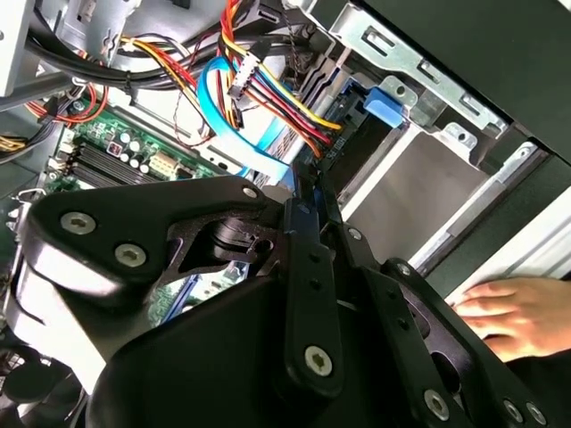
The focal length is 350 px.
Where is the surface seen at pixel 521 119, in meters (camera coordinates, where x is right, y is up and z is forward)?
(0.093, 0.036, 0.137)

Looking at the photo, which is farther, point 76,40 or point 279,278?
point 76,40

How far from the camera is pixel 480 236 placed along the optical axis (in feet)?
0.531

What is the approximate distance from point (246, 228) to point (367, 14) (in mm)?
86

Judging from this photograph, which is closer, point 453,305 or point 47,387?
point 47,387

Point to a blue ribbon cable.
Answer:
[211,110]

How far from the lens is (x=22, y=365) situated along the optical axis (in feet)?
1.035

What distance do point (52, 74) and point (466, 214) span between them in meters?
0.273

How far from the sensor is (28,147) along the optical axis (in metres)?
0.288

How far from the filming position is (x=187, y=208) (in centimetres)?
9.1

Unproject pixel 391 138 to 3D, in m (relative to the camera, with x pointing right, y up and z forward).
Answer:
(0.049, 0.034, 0.162)

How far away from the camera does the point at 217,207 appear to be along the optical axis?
0.324 ft

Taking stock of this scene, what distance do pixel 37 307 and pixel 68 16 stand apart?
22.0 cm

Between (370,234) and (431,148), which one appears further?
(370,234)

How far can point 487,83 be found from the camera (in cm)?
13.0

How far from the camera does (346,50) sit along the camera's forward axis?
0.598ft

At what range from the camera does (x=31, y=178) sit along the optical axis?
1.035ft

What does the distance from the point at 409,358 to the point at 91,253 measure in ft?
0.222
